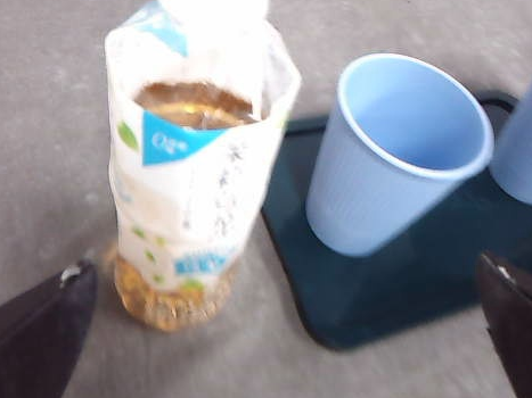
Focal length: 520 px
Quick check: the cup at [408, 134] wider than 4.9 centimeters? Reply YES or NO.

YES

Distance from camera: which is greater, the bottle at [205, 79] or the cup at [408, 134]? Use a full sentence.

Of the pair the bottle at [205, 79] and the cup at [408, 134], the one farther out is the cup.

